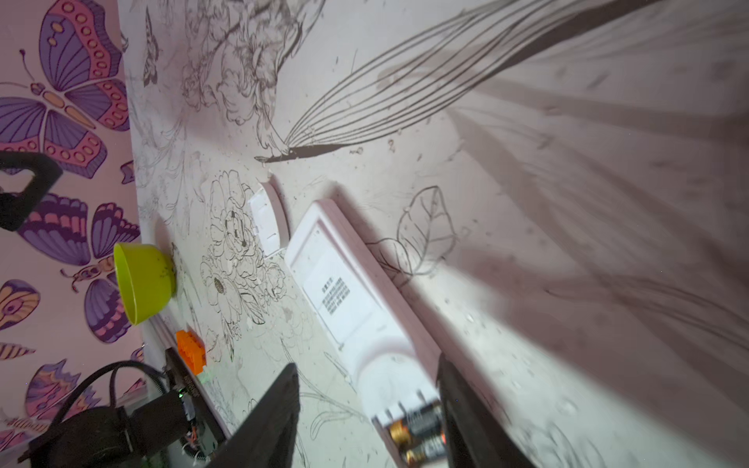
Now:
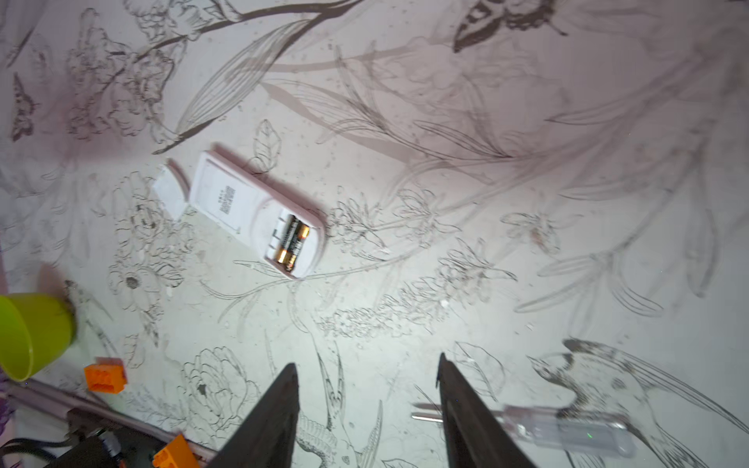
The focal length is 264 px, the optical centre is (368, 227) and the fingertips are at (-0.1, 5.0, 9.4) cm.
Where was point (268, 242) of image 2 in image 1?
[385, 406]
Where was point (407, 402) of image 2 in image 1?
out of view
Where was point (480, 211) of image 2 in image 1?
out of view
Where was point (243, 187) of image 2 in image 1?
[363, 294]
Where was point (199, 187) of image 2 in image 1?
[300, 253]
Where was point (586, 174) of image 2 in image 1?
out of view
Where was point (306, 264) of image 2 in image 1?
out of view
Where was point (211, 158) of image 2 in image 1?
[324, 219]
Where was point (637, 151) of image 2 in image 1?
out of view
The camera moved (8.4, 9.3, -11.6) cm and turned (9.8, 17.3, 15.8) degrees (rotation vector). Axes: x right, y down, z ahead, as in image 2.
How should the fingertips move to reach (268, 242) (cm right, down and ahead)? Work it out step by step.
Same point in image 1: (385, 406)
Lens distortion: small
Without the rotation = (385, 406) rotated by (-9.8, -17.3, -15.8) degrees = (364, 478)
Disparity in y = 478 - 242 = 236 px
Pixels from centre = 478 - 227 = 251 px
Depth = (focal length * move down - pixels from centre * move ahead) / disparity = (264 * 9.3 - 251 * (-11.6)) / 236 = (2455.2 - (-2911.6)) / 236 = 5366.8 / 236 = 22.7 cm
Right of the camera = (x - centre x) * depth / focal length = (268 - 368) * 22.7 / 264 = -8.6 cm
Down from the camera = (y - centre y) * depth / focal length = (242 - 227) * 22.7 / 264 = 1.3 cm
From the fingertips = (right, down, depth) - fingertips = (-8.6, 1.3, 22.7) - (-0.1, 5.0, 9.4) = (-8.5, -3.7, 13.3) cm
Between the fingers? no
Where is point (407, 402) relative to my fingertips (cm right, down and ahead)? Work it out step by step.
Same point in image 1: out of view, so can't triangulate
Depth ≈ 22.8 cm
Right of the camera ≈ 3.4 cm
Down from the camera ≈ 14.2 cm
From the fingertips = (right, down, depth) - fingertips = (3.4, 14.2, 22.8) - (-0.1, 5.0, 9.4) = (3.5, 9.2, 13.4) cm
Between the fingers? no
